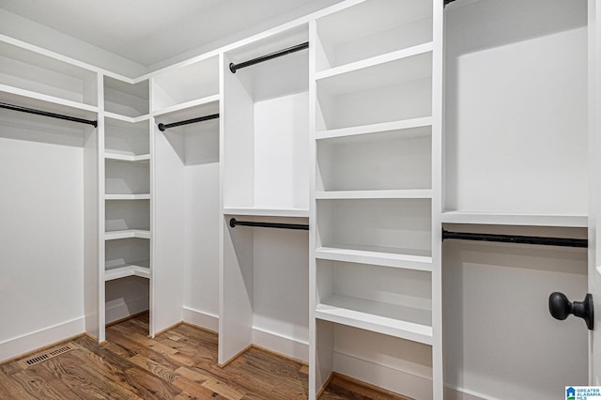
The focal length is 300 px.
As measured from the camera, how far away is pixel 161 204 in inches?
98.1

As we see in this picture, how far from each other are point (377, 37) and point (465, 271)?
1.43 meters

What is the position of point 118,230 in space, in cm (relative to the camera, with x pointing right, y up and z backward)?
(-170, -28, -276)

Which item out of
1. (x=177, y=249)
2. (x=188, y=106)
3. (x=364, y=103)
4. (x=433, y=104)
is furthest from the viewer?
(x=177, y=249)

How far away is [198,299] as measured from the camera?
2.67 meters

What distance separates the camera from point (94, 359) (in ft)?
6.99

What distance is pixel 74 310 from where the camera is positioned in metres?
2.51

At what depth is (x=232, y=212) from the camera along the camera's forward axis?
79.4 inches

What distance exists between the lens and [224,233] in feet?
6.80

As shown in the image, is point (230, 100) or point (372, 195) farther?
point (230, 100)

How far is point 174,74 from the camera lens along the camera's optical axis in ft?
7.76

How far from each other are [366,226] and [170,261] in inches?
69.4

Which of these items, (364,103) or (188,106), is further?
(188,106)

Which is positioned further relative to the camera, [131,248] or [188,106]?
[131,248]

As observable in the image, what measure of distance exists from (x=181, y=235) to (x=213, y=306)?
0.70m

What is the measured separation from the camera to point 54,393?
5.77ft

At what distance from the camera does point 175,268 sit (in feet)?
8.63

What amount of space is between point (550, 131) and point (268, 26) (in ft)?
6.53

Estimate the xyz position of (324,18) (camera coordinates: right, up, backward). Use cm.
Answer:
(13, 100, -163)

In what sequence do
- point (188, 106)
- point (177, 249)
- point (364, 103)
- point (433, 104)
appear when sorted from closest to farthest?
1. point (433, 104)
2. point (364, 103)
3. point (188, 106)
4. point (177, 249)

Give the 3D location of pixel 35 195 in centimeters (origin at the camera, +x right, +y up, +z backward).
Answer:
(-206, 3, -230)

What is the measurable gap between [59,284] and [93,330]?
0.47 m

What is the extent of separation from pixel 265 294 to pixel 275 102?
145 cm
